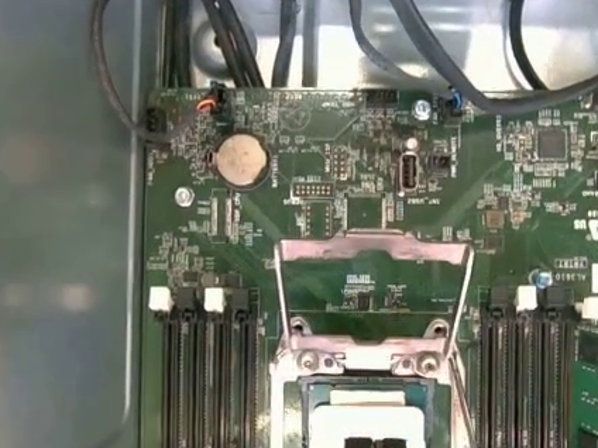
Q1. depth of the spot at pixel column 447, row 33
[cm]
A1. around 23.7 cm

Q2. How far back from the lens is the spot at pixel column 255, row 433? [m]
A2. around 0.218 m

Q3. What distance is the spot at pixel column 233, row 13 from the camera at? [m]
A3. around 0.241 m

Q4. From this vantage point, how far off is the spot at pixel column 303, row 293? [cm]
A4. around 22.1 cm

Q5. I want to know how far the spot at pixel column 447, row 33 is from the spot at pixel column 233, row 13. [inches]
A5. around 3.6 in

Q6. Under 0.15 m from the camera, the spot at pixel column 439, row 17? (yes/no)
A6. no

